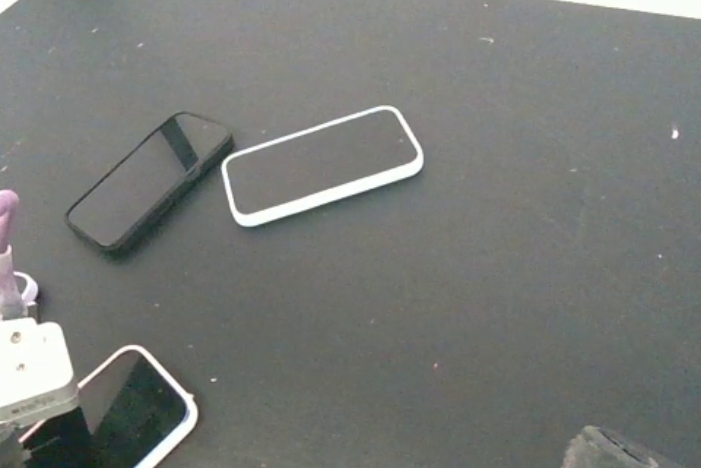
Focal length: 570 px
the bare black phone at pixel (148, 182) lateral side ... left
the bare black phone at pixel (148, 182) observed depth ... 48 centimetres
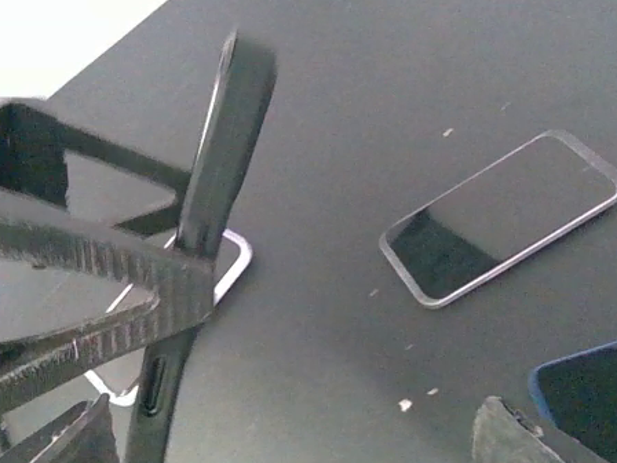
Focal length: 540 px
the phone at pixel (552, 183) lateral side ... right
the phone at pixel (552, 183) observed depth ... 36 centimetres
